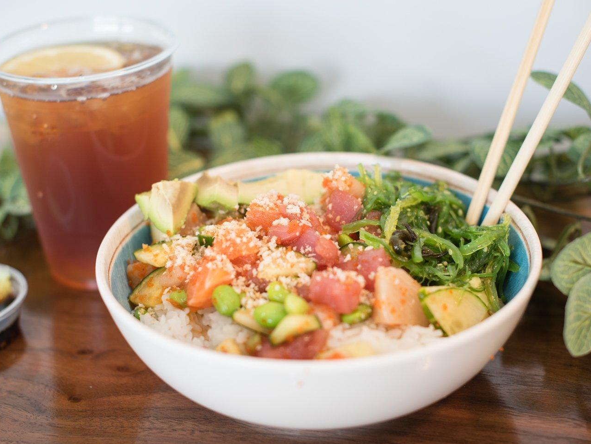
Q1. What distance separates the avocado slice seen at x=285, y=186 from the camera? Answer in millimetres. Leave out the unit.
A1. 380

Q2. Along the viewing direction, how far away is the spot at x=180, y=105? Answer in millimetres. Leave out the unit.
A2. 540

Q3. Can you tell if the cucumber slice seen at x=452, y=308 is more than 670 mm away from the camera? Yes or no?
A3. No.

Q4. I'd like the distance from the camera to the white ceramic bowl seen at x=323, y=380. Answer in millimetres. Leave out the unit.
A4. 274

Q5. What's the distance from my viewpoint to the lemon slice seen at x=64, y=61? Answer in millimetres. Leave out the unit.
A5. 405

Q6. The clear plastic cup seen at x=85, y=134 and the spot at x=343, y=0: which one is nearer to the camera?
A6. clear plastic cup seen at x=85, y=134

